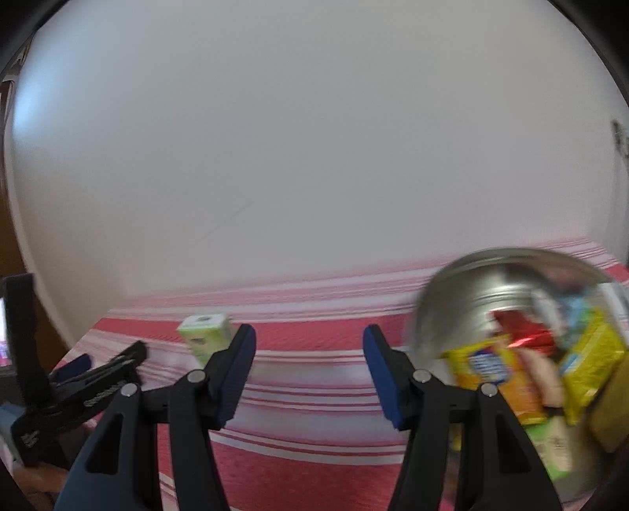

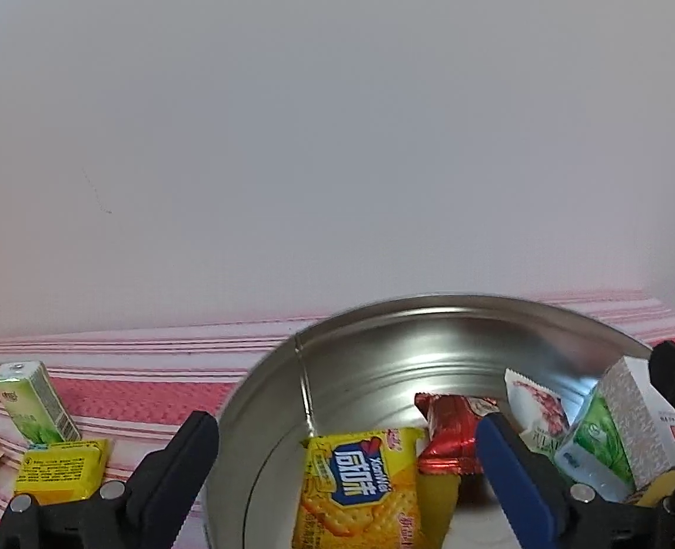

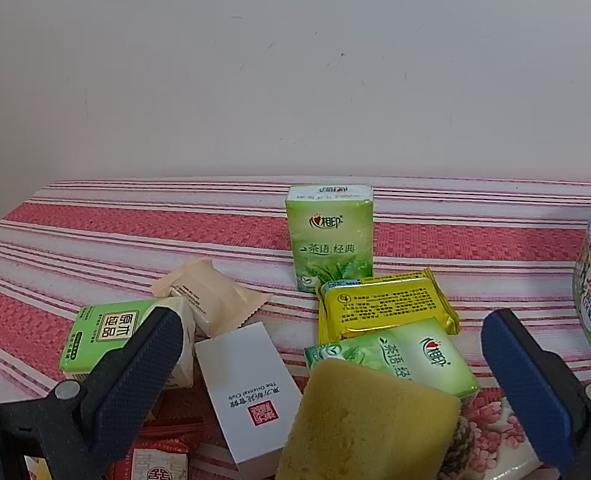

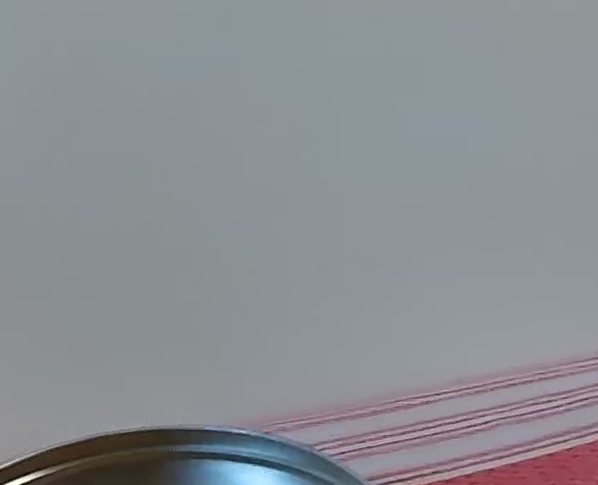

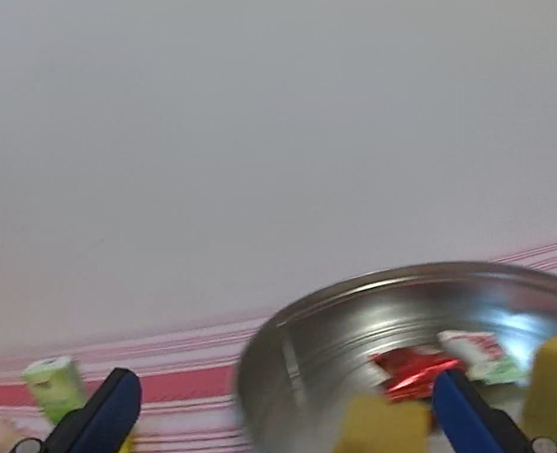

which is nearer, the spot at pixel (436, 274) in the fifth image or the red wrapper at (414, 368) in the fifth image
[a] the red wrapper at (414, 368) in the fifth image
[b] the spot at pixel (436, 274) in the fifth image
a
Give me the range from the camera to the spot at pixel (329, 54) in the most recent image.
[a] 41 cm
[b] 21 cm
a
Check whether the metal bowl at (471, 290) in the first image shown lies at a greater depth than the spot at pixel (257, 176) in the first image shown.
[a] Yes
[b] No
b
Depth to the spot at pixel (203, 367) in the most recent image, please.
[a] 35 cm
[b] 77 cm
a
